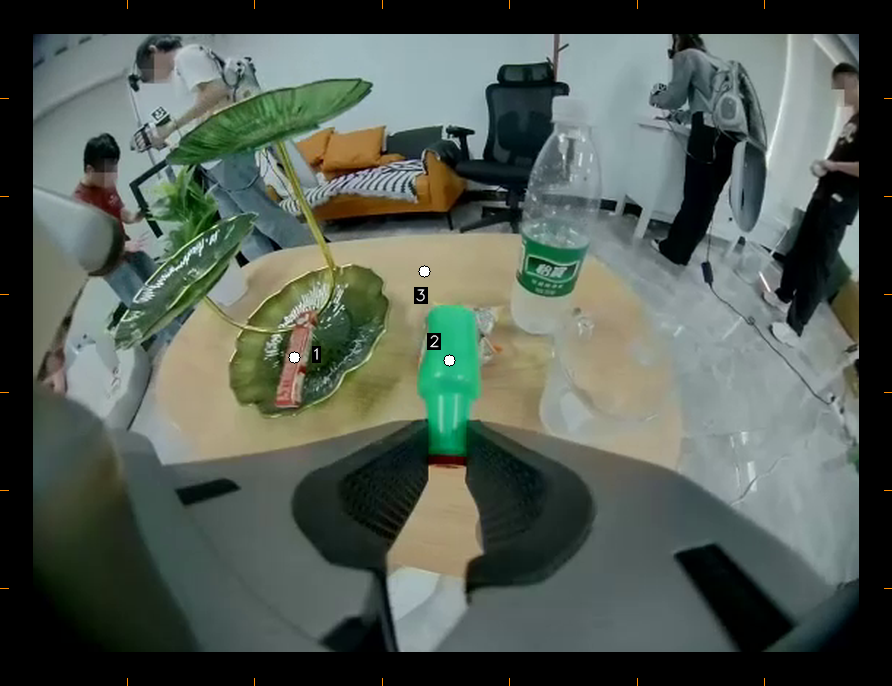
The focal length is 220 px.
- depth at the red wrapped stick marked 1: 8.3 inches
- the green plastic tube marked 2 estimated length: 3.6 inches
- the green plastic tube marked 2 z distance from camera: 4.7 inches
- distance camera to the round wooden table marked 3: 14.6 inches
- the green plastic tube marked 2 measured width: 1.3 inches
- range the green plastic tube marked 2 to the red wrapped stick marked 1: 7.6 inches
